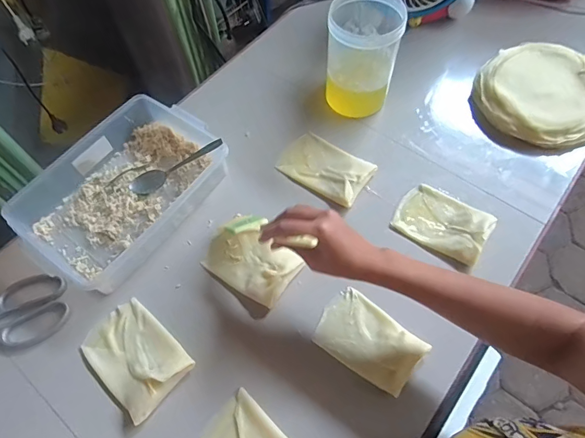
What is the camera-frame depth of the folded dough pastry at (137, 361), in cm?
49.1
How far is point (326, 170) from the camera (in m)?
0.617
